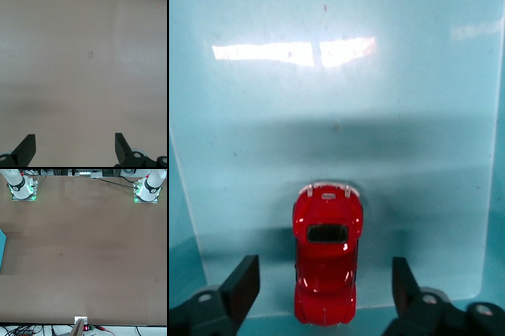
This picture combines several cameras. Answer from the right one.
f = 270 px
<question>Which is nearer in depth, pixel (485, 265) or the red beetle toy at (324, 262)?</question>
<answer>red beetle toy at (324, 262)</answer>
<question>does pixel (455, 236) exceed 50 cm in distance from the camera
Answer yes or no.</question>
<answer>No.</answer>
